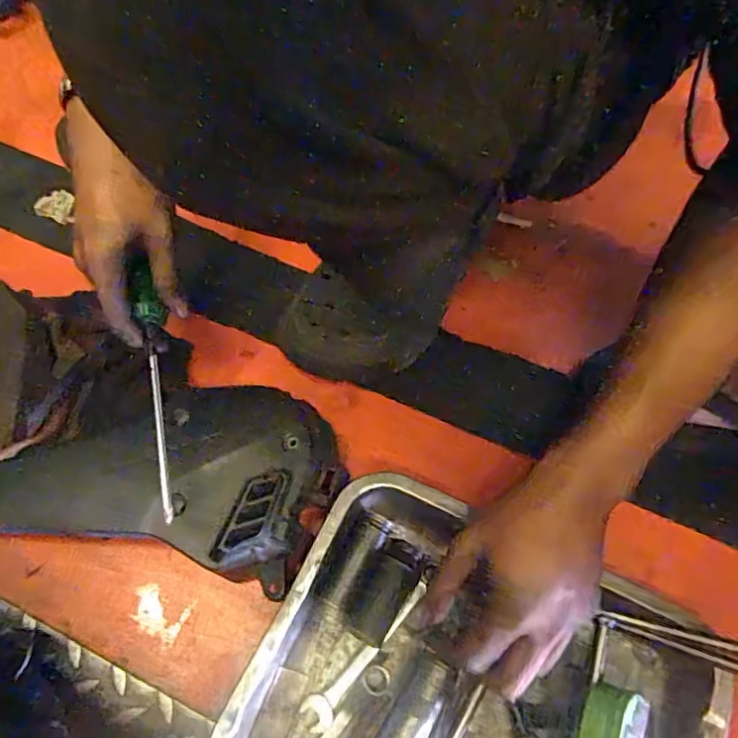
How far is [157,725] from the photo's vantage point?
0.36 m

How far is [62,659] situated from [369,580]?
9.49 inches

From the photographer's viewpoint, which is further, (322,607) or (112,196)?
(322,607)

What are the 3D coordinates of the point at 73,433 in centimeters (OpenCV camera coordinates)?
(-25.6, 5.6, 44.7)

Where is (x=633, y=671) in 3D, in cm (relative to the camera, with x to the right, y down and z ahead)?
(19.5, 22.7, 41.1)

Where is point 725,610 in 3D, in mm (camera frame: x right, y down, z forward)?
(332, 231, 535)

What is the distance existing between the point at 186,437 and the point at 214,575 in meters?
0.11

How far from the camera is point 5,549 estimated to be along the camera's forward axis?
1.342 ft

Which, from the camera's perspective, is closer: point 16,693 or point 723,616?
point 16,693

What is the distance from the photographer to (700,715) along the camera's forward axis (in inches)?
14.59

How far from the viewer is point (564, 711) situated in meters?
0.39

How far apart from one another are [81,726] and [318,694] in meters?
0.17

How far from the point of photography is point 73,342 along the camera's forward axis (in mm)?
479

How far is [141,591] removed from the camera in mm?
410

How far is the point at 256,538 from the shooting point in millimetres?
379

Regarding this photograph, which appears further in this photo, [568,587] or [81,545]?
[81,545]

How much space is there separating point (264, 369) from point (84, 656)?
284 millimetres

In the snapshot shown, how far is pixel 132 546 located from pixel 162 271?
0.733 feet

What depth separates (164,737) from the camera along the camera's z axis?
0.36 metres

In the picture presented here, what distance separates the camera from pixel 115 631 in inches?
15.44

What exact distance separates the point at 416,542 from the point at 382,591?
1.80 inches

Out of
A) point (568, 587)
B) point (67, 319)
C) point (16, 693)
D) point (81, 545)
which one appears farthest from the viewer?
point (67, 319)

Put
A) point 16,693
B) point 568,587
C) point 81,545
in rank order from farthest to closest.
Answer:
point 81,545 → point 16,693 → point 568,587
